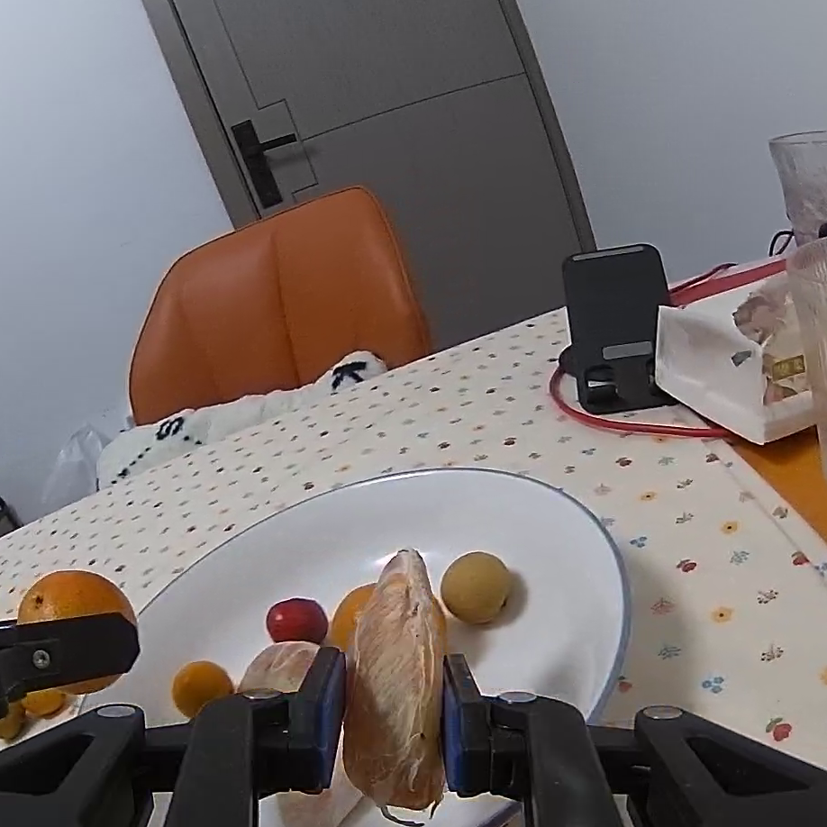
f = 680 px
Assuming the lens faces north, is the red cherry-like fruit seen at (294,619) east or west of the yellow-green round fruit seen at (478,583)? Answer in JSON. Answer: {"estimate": "west"}
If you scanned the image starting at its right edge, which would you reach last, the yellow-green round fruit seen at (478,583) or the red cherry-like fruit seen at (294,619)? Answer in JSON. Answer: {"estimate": "the red cherry-like fruit"}
